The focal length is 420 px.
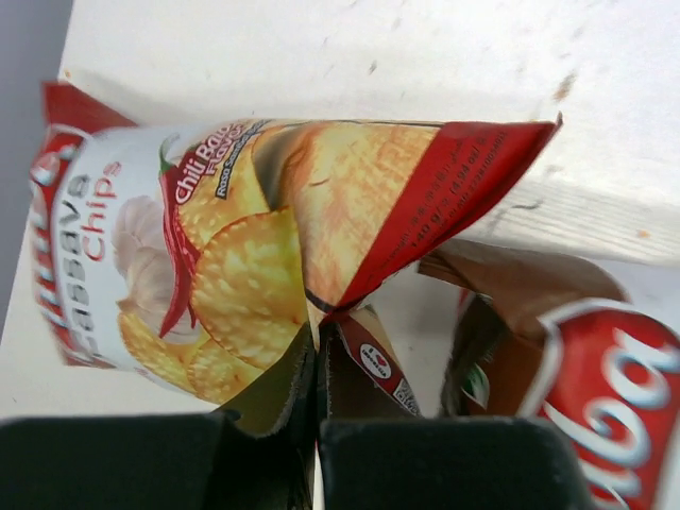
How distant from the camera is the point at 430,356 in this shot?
0.840ft

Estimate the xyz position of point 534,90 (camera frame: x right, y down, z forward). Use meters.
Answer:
(0.105, -0.094, 0.230)

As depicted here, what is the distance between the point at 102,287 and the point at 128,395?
0.161m

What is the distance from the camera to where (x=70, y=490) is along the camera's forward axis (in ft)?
0.099

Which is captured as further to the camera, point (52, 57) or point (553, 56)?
point (52, 57)

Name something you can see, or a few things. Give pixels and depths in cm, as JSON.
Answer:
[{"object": "table", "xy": [319, 53], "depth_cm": 24.8}]

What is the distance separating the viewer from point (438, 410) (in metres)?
0.259

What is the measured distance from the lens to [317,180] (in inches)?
5.12

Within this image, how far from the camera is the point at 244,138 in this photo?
15.2cm

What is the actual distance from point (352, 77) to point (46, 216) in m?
0.176

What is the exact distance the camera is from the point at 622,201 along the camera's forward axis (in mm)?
229

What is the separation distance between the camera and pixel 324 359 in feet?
0.344

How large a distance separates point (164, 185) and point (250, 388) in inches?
3.99

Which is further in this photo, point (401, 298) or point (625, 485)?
point (401, 298)

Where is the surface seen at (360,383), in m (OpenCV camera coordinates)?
(0.003, 0.027, 0.089)

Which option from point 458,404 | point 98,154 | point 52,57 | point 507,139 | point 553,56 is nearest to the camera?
point 507,139

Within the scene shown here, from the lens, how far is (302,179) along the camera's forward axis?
0.132 m
